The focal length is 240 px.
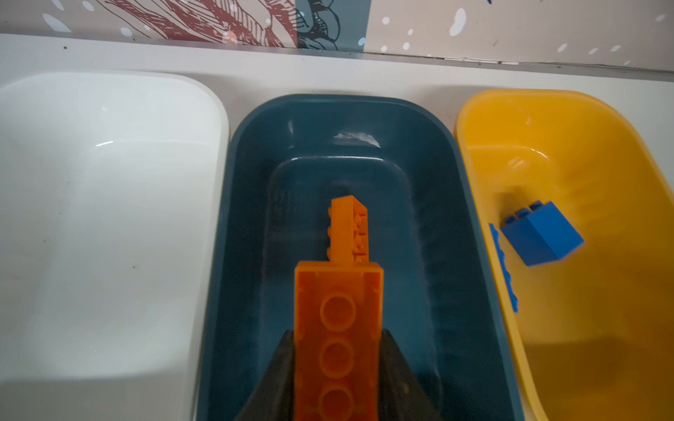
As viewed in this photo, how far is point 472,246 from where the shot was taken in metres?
0.155

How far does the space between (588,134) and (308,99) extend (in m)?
0.260

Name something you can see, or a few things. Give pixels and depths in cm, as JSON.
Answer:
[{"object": "dark teal container", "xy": [430, 204], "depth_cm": 20.0}, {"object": "long orange lego", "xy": [339, 349], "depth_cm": 8.1}]

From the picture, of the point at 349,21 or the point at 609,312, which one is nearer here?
the point at 609,312

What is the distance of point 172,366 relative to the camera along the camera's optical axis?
0.549 ft

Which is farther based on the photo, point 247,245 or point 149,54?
point 149,54

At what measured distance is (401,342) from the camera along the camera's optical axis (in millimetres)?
185

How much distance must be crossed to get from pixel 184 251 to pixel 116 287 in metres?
0.051

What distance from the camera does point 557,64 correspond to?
348 mm

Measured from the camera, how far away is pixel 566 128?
22.8 cm

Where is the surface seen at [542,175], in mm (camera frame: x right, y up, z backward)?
(220, 29, -251)

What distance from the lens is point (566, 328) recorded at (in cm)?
20.2

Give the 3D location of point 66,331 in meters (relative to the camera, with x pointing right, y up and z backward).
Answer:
(-0.192, -0.084, -0.168)

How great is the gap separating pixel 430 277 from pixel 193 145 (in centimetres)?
23.9

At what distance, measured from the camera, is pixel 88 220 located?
0.636ft

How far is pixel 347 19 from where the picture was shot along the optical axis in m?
0.286

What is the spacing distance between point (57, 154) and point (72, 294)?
0.107 meters
